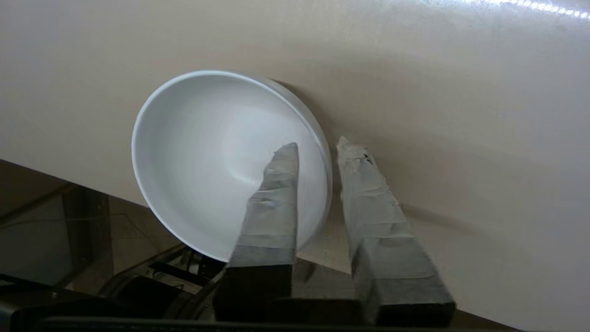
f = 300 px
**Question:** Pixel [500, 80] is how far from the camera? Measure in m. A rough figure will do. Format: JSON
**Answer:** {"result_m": 0.17}

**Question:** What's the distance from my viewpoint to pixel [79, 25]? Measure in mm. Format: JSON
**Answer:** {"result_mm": 210}

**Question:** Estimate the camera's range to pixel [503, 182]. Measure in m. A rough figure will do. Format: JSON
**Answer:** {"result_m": 0.19}

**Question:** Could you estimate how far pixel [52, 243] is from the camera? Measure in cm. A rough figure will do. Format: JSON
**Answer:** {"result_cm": 134}

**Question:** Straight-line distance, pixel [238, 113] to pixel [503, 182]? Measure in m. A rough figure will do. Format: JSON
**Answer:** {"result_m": 0.18}

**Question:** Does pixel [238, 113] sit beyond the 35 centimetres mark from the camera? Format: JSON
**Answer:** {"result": false}

